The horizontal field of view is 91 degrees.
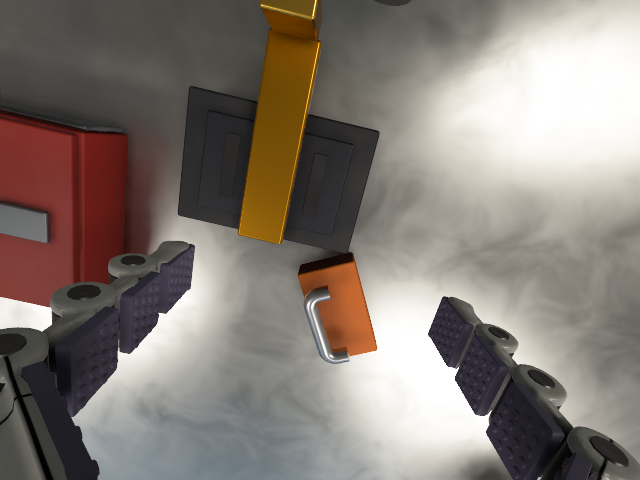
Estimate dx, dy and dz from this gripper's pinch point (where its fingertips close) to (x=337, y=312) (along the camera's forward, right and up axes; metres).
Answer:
(0.124, 0.016, -0.039)

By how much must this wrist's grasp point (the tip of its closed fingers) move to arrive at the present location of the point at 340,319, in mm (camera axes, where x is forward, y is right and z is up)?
(125, 19, -45)

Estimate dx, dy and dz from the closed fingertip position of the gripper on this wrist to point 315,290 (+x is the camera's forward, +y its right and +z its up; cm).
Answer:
(9.9, -0.2, -1.6)

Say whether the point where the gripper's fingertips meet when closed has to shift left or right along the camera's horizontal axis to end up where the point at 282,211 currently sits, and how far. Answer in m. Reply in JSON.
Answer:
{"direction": "left", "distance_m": 0.024}

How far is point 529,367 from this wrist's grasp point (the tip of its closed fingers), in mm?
86

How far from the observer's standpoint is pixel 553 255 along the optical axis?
275 mm

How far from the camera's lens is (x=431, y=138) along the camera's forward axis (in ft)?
0.82

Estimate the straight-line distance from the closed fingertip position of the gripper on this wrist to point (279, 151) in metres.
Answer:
0.10

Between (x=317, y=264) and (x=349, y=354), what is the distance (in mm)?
88

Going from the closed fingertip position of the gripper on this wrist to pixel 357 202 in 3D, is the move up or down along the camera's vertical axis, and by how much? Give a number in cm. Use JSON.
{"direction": "up", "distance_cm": 5.1}

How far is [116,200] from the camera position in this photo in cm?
26.1

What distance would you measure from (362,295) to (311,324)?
0.163 ft

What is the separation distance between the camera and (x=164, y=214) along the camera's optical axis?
10.91 inches

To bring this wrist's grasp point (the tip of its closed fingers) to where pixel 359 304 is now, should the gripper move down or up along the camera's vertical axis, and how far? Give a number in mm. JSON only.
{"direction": "down", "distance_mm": 31}

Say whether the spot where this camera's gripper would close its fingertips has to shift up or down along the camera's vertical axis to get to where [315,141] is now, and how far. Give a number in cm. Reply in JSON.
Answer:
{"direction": "up", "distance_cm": 9.0}

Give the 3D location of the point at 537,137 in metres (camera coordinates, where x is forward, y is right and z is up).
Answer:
(0.247, 0.172, 0.081)

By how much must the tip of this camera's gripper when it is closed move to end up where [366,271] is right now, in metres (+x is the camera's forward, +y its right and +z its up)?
(0.138, 0.044, -0.005)

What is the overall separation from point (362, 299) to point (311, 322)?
48 mm

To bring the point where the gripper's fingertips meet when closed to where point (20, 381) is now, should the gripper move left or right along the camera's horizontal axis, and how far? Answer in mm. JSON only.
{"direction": "left", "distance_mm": 58}

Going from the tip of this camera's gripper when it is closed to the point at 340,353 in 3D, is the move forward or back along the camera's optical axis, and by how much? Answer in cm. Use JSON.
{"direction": "forward", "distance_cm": 11.4}
